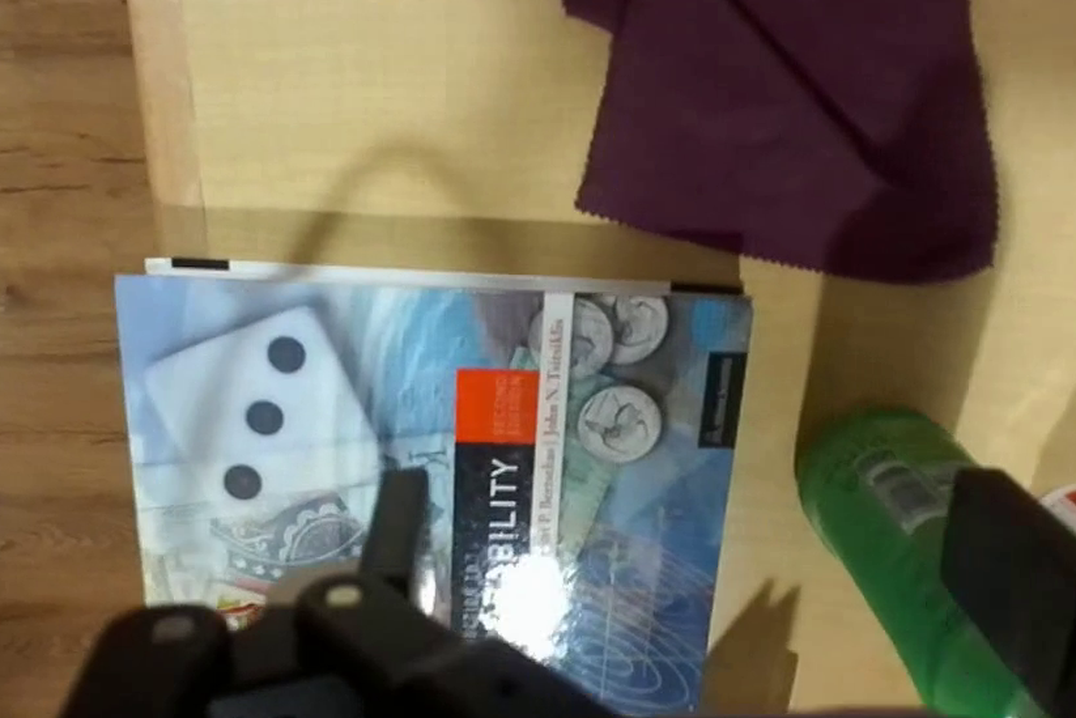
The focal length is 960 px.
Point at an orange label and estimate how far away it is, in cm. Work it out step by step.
Position in the image: (493, 389)
Opposite edges: (455, 405), (536, 408)
Span in the image = sqrt((536 - 455)**2 + (408 - 405)**2) = 81 px
Real span ~ 3.2 cm
Distance = focal length * real span / span in the image = 960 * 3.2 / 81 = 37.9 cm
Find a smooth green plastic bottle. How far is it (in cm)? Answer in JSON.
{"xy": [877, 467], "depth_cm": 35.8}
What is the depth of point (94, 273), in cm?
116.1
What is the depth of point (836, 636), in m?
0.45
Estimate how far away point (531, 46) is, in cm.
35.4
